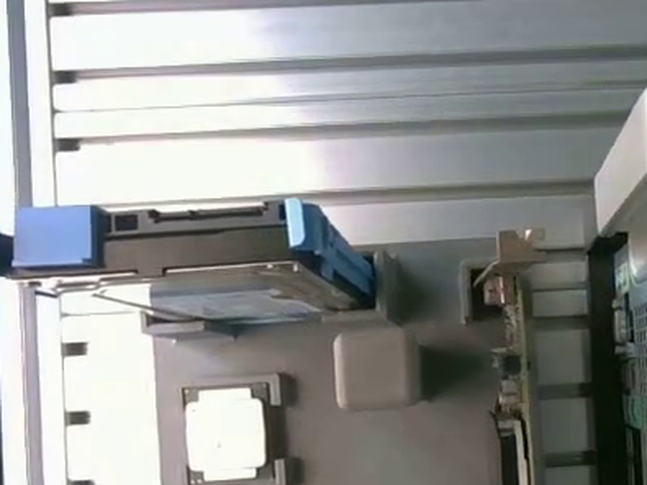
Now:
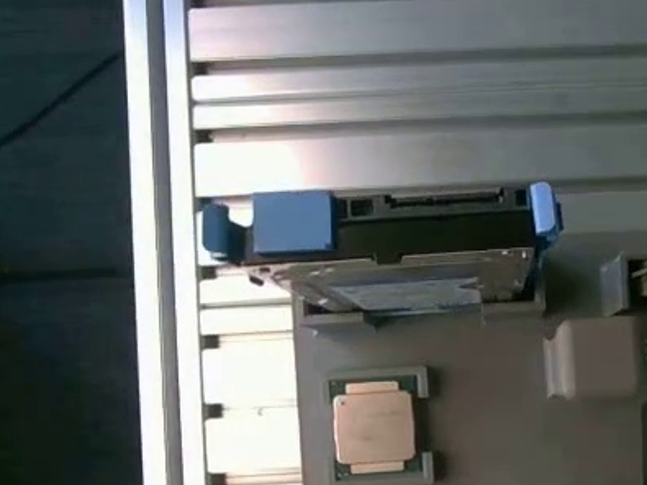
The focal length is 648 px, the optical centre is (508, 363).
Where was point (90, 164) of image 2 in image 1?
hidden
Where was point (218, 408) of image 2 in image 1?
[83, 415]
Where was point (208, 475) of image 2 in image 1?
[70, 482]
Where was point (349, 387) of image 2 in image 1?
[202, 395]
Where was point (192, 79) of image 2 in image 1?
[54, 87]
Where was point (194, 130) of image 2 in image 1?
[56, 138]
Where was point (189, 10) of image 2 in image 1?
[51, 18]
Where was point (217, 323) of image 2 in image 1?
[78, 331]
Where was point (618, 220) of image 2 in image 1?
[478, 228]
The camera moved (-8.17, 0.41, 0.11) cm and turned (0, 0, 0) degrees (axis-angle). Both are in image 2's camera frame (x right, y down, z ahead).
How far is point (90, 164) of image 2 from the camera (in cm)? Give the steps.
In image 1: hidden, so can't triangulate
Depth by eye ≈ 122.2 cm
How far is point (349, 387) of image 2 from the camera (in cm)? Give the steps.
In image 1: (202, 395)
Lens distortion: small
Corrected for the turn = (202, 395) rotated by (0, 0, 0) degrees = (202, 395)
Disparity in x = 202 − 349 = -147 px
Pixels from centre = 202 − 508 = -306 px
Depth = (focal length × move right − pixels from centre × move ahead) ÷ disparity = (648 × (-8.17) − (-306) × 0.11) ÷ (-147) = (-5294.16 − (-33.66)) ÷ (-147) = -5260.5 ÷ (-147) = 35.8 cm
